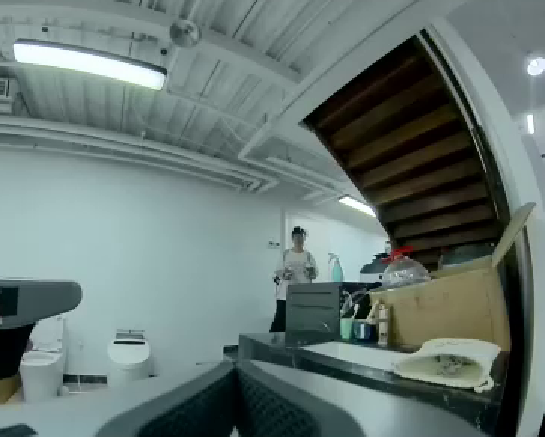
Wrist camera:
Query: So how far away from us is the spot at pixel (x=94, y=329) in this picture?
1: 2.8 feet
2: 0.7 feet
3: 5.6 feet
4: 1.4 feet
Result: 3
Query: depth check: the spot at pixel (x=375, y=196) vs the spot at pixel (x=149, y=333), which is farther
1: the spot at pixel (x=149, y=333)
2: the spot at pixel (x=375, y=196)
Result: 2
Query: Which of these is closer to the viewer: the spot at pixel (x=155, y=252) or the spot at pixel (x=217, y=220)?
1: the spot at pixel (x=155, y=252)
2: the spot at pixel (x=217, y=220)
Result: 1
Query: How far from the spot at pixel (x=217, y=220) is the spot at pixel (x=127, y=226)?
1: 3.8 feet
2: 1.9 feet
Result: 1
Query: Looking at this photo, what's the depth of the spot at pixel (x=127, y=226)?
1: 3.5 feet
2: 7.3 feet
Result: 2
Query: Estimate depth: the spot at pixel (x=392, y=171).
1: 7.5 feet
2: 12.2 feet
Result: 1
